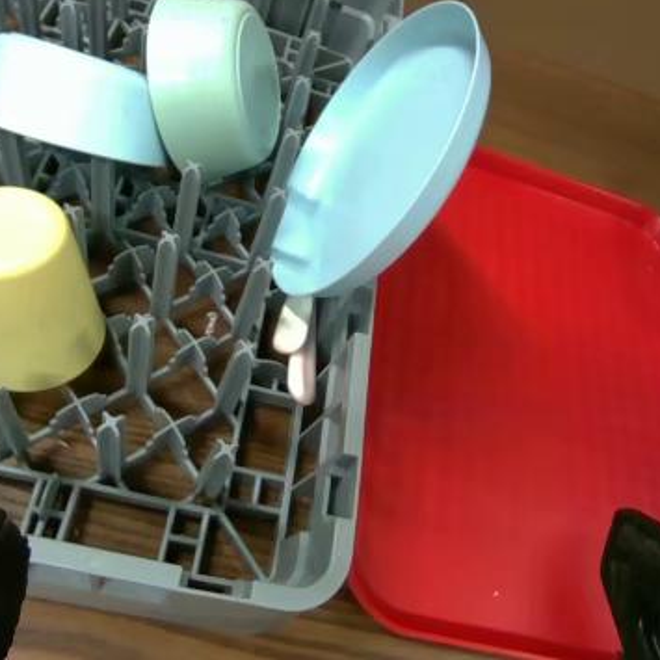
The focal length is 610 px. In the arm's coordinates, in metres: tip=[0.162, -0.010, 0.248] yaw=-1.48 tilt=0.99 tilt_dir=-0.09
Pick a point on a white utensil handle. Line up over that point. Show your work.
White utensil handle: pixel (292, 343)
Where the gripper would land: (188, 617)
Gap right in the picture: about 0.046 m
Gap up in the picture: about 0.148 m
Picture right, in the arm's axes = (cos(yaw), sin(yaw)) = (cos(-1.48), sin(-1.48)) = (0.091, -0.996)
Picture up, in the arm's axes = (-sin(yaw), cos(yaw)) = (0.996, 0.091)
Move = gap right * picture right + gap up * picture up = 0.046 * (0.091, -0.996) + 0.148 * (0.996, 0.091) = (0.152, -0.032) m
Target = tip + move = (0.162, -0.010) + (0.152, -0.032) = (0.314, -0.042) m
Distance to move = sqrt(0.152^2 + (-0.032)^2) = 0.155 m
Already lined up (within 0.02 m)? 0.155 >= 0.02, so no
